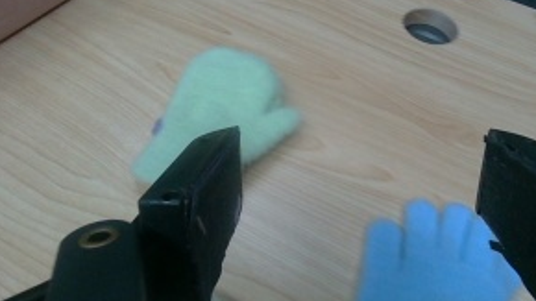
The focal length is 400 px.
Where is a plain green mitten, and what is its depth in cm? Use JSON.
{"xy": [228, 96], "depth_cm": 25.9}
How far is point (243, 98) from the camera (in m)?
0.259
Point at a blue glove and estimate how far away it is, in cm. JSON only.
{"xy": [440, 283], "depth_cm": 21.1}
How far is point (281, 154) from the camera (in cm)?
26.2
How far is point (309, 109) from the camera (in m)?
0.286
